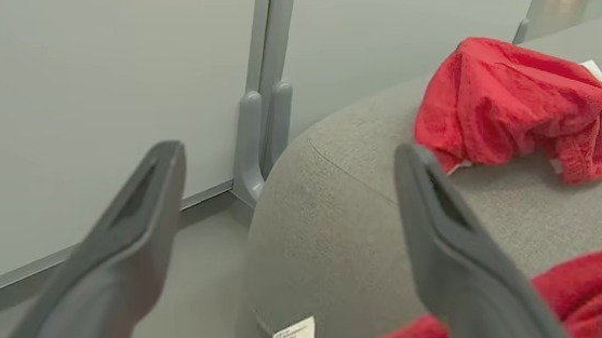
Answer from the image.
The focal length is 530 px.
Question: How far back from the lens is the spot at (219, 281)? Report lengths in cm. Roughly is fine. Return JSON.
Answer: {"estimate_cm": 80}

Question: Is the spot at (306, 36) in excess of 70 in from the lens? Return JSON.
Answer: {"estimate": false}

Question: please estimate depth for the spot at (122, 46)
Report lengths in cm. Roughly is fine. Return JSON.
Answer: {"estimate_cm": 62}

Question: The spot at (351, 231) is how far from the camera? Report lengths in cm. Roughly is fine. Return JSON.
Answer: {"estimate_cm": 48}

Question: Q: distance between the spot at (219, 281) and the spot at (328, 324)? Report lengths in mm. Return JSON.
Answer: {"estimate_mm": 312}

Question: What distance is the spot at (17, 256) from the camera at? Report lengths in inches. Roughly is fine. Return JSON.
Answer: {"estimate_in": 26}

